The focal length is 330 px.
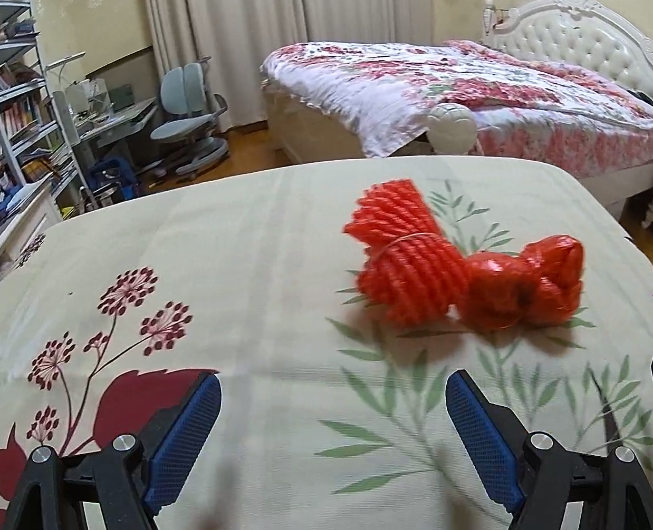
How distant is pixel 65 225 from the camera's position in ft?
1.176

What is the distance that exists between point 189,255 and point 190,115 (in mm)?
2359

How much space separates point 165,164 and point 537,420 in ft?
8.576

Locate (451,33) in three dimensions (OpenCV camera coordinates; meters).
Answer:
(1.215, -2.362, 2.485)

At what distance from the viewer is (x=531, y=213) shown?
236 mm

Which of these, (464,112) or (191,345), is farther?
(464,112)

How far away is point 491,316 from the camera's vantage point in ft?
0.496

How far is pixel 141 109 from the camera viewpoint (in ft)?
5.634

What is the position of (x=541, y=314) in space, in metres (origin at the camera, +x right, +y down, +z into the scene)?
(0.110, 0.023, 0.139)

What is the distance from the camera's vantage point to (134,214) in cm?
32.3

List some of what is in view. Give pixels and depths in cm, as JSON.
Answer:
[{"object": "cream floral bedsheet", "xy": [255, 266], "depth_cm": 21.9}]

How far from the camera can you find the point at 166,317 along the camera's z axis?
192 mm

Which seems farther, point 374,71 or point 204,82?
point 204,82

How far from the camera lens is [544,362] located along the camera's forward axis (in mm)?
135

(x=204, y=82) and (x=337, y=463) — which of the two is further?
(x=204, y=82)

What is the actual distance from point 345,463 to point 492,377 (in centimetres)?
8.0

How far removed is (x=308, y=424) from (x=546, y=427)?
0.111 m

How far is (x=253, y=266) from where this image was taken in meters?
0.219
